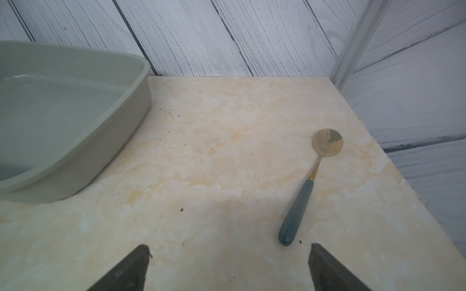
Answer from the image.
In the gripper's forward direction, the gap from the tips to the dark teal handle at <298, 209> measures 2.9 in.
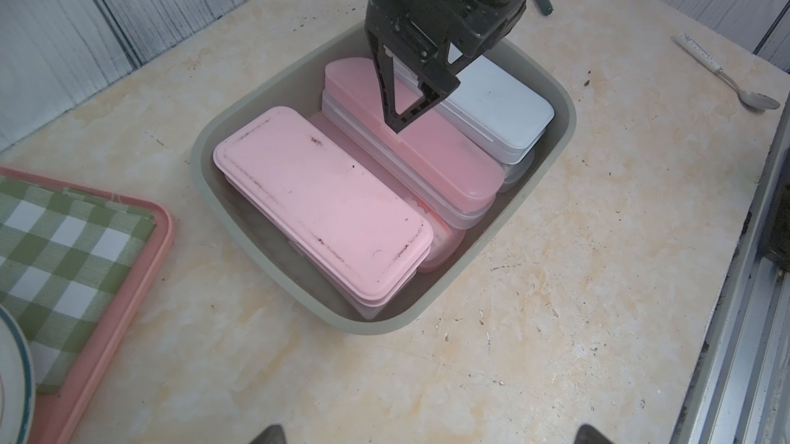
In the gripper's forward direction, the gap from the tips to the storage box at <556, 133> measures 11.5 in.
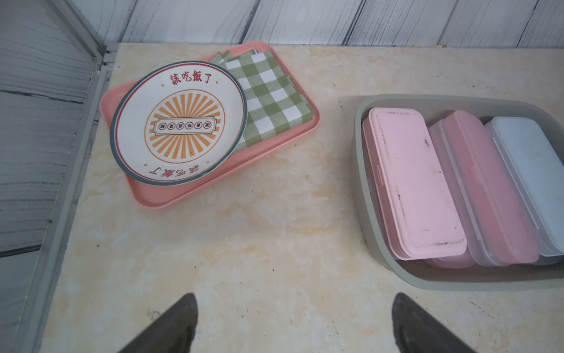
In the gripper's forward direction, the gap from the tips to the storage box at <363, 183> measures 6.0 in.
